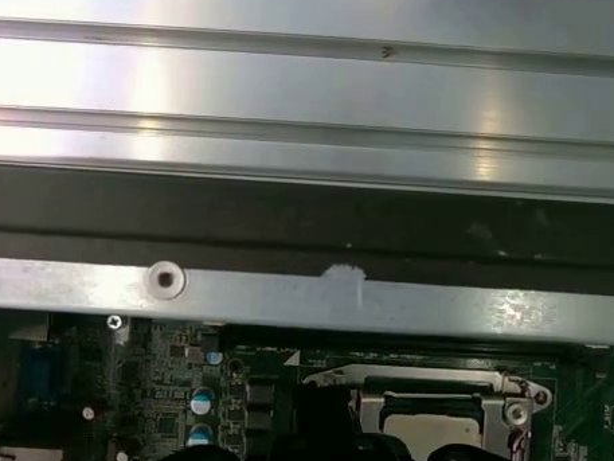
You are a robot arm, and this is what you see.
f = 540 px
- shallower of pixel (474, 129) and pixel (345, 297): pixel (345, 297)
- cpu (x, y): (429, 425)
